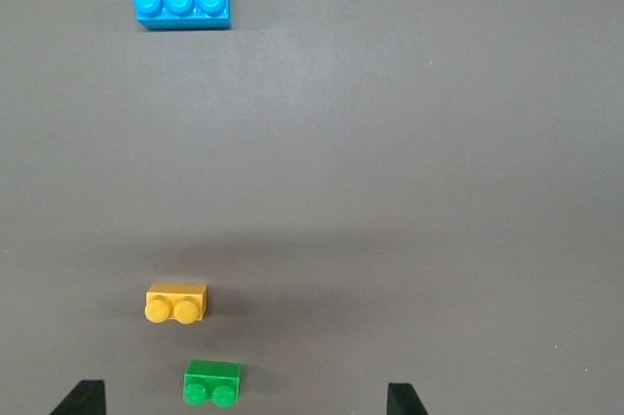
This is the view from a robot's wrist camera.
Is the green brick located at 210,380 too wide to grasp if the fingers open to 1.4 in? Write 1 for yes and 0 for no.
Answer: 1
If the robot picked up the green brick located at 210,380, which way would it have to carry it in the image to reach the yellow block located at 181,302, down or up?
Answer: up
